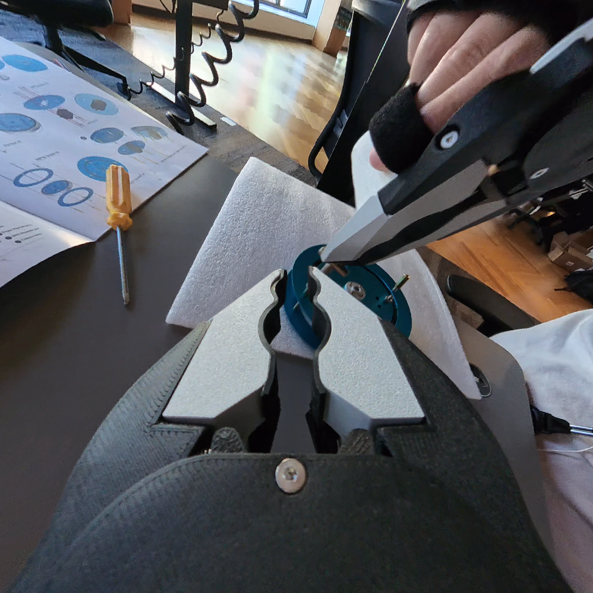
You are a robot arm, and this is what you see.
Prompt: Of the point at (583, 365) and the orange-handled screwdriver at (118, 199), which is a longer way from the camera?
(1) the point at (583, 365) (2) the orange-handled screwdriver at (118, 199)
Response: 1

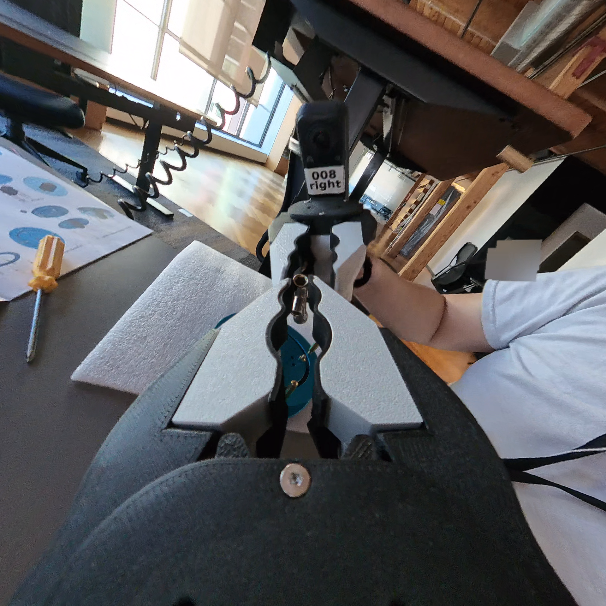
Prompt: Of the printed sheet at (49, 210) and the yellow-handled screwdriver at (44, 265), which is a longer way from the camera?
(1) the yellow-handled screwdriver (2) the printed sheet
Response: 2

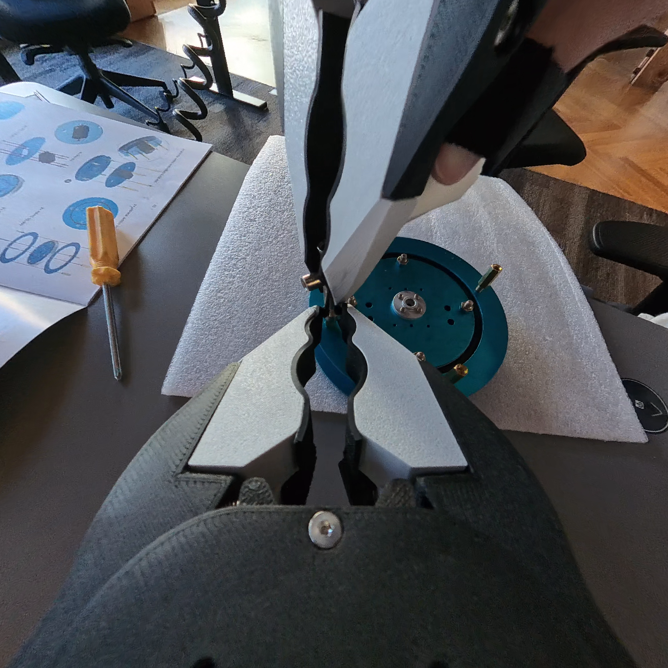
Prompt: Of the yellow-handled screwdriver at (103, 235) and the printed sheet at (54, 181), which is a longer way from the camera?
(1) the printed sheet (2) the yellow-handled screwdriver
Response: 1

